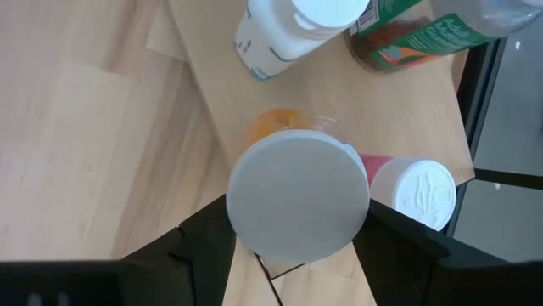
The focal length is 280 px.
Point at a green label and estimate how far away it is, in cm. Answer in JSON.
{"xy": [445, 36], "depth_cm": 14.0}
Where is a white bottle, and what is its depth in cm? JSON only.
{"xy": [285, 26], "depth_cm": 11.9}
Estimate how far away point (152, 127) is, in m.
0.213
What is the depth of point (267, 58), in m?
0.146
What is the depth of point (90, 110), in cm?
20.2
